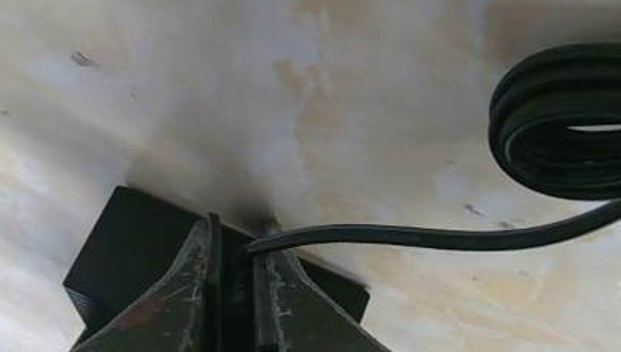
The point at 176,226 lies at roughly 6 inches from the camera.
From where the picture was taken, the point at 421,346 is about 7 inches away.
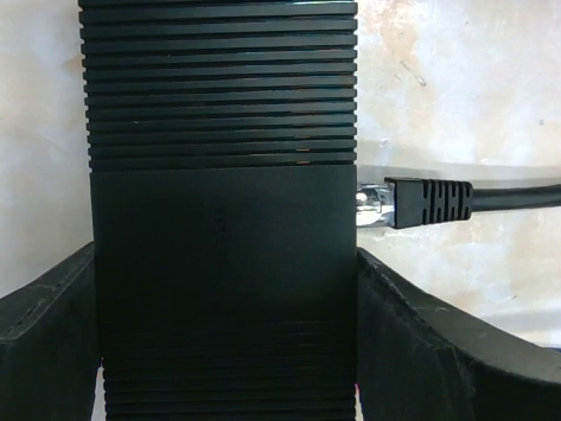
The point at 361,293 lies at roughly 5 inches from the camera.
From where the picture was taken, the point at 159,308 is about 5 inches away.
